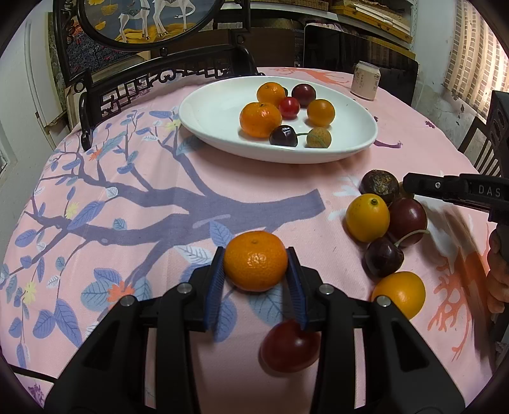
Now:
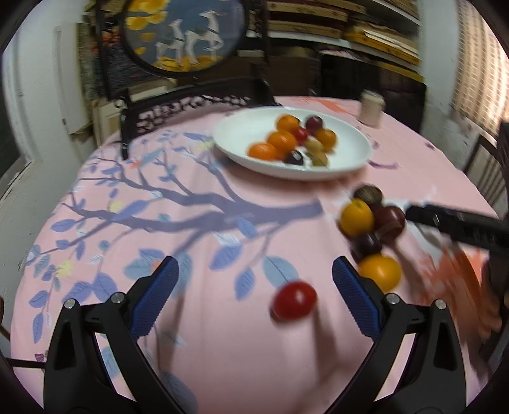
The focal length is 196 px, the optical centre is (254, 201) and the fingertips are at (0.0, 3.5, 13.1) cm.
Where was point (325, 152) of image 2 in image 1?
[320, 127]
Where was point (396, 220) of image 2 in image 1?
[417, 221]
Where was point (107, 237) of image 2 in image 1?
[63, 252]
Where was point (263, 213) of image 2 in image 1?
[243, 211]
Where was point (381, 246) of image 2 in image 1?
[401, 257]
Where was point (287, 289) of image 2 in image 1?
[283, 332]
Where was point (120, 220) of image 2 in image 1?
[75, 229]
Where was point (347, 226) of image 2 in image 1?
[356, 227]
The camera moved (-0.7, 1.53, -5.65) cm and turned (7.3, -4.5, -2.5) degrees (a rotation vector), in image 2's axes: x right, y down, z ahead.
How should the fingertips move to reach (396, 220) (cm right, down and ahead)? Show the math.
Same point in image 1: (417, 221)
Lens distortion: too large to triangulate
Depth by eye ≈ 15.1 cm
Right of the camera ≈ 13.6 cm
Down from the camera ≈ 1.8 cm
Offset = (right, down, depth) - fingertips = (13.6, 1.8, 15.1) - (0.0, 3.5, 13.1) = (13.6, -1.7, 2.0) cm
Would closing now pinch that exact spot? no
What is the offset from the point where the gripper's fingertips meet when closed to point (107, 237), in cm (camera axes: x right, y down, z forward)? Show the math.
Same point in image 1: (63, 252)
Lens distortion: too large to triangulate
Depth by eye ≈ 18.2 cm
Right of the camera ≈ -17.5 cm
Down from the camera ≈ 4.2 cm
Offset = (right, down, depth) - fingertips = (-17.5, 4.2, 18.2) - (0.0, 3.5, 13.1) = (-17.5, 0.7, 5.1) cm
Would closing now pinch that exact spot? no
